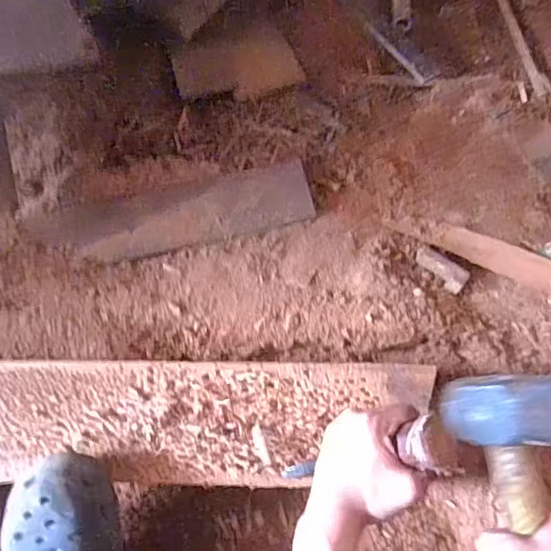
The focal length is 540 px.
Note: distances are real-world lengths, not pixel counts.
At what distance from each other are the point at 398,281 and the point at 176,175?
1.055 feet

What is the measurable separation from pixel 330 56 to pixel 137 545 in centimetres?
72.4

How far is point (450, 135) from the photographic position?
2.659 feet

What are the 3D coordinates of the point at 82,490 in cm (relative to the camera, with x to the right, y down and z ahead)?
(-18.0, 20.1, 49.9)

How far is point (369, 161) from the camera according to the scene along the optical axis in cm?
77.4

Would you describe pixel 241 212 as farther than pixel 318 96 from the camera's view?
No

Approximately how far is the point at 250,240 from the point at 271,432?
0.805ft

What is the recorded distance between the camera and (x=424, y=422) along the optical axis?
0.39m

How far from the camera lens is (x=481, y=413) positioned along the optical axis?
14.06 inches

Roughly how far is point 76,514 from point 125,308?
232mm

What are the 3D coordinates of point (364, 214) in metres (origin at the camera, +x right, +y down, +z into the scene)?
(0.122, -0.083, 0.732)

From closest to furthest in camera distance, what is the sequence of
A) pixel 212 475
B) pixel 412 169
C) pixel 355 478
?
pixel 355 478, pixel 212 475, pixel 412 169

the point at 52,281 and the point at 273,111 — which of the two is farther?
the point at 273,111

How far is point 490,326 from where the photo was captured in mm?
683

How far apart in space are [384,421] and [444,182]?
0.47 meters

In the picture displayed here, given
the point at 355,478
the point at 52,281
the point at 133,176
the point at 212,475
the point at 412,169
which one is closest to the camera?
the point at 355,478

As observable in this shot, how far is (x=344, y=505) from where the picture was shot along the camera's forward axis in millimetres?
386

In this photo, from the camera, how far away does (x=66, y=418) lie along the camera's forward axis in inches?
21.98

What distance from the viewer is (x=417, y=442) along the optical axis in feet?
1.26

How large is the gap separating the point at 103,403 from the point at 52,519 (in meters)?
0.12

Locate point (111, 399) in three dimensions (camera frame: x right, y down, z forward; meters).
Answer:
(-0.173, 0.130, 0.564)

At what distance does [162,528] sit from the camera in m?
0.58

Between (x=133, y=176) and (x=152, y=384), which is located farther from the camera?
(x=133, y=176)
